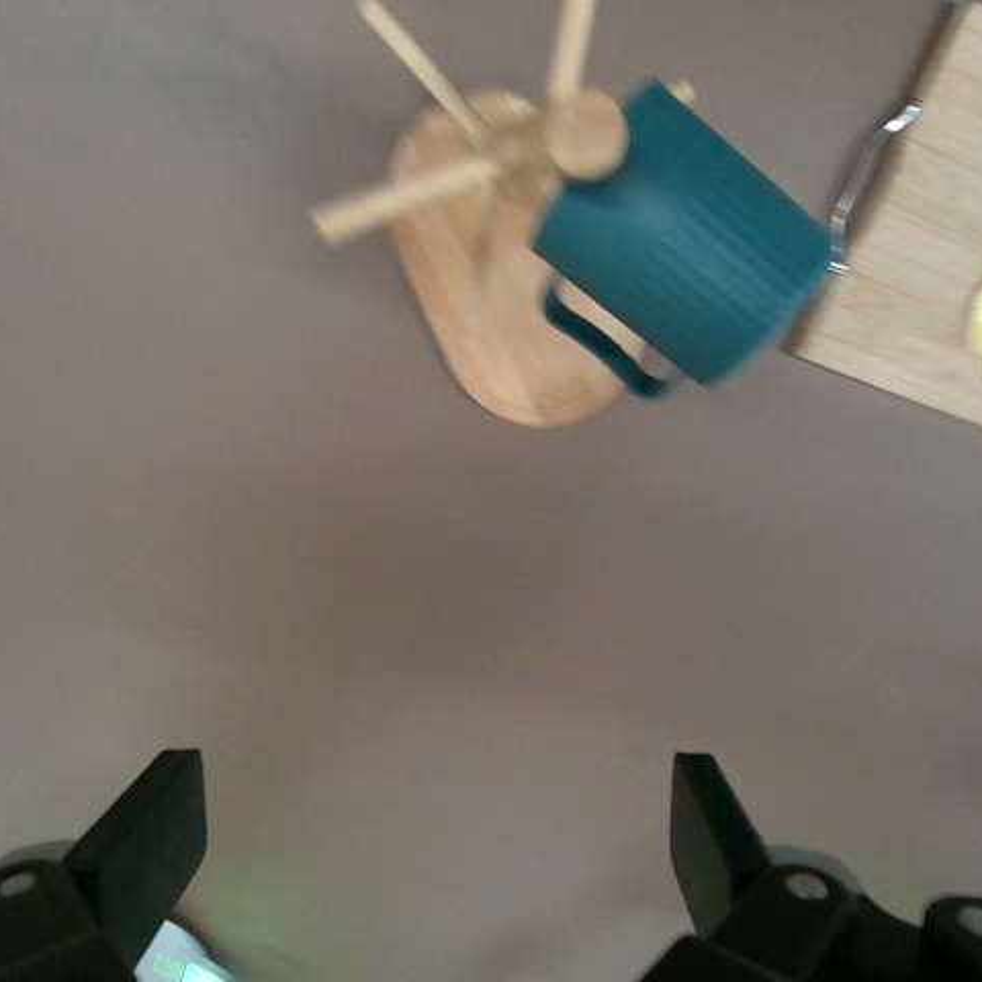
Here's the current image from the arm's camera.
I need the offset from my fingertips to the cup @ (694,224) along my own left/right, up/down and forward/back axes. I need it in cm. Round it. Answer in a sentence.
The fingertips will meet the cup @ (694,224) after a gripper-frame move of 8 centimetres to the right, 15 centimetres up and 12 centimetres forward.

